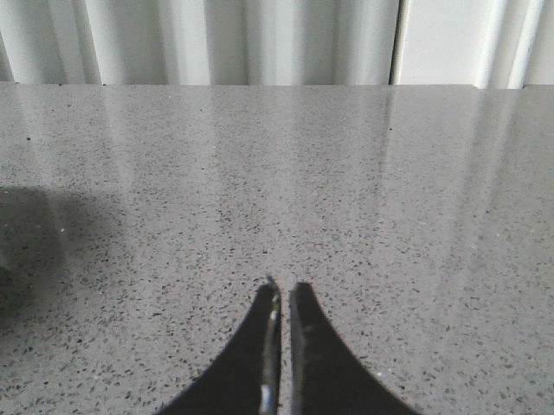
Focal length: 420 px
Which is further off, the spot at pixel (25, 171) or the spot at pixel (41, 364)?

The spot at pixel (25, 171)

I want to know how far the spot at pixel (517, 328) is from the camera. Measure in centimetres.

Roughly 20.6 cm

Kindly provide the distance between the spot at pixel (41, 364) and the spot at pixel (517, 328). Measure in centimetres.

Roughly 21.9 cm

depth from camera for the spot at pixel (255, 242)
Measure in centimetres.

Roughly 27.0 cm

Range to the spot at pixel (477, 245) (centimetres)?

Roughly 26.8 cm

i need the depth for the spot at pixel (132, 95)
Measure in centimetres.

Roughly 58.2 cm

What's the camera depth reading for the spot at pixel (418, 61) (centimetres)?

Roughly 61.4 cm

